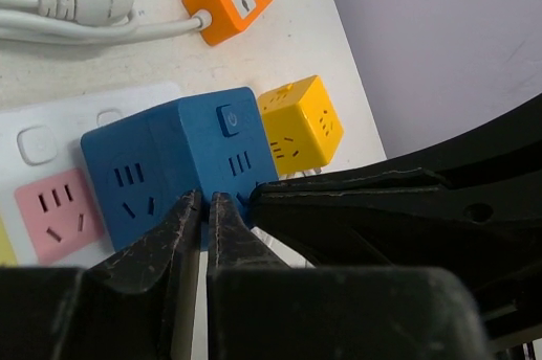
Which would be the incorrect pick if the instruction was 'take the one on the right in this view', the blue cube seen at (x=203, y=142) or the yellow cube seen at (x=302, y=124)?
the blue cube

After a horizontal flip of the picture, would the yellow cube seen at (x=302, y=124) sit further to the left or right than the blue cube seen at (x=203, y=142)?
left

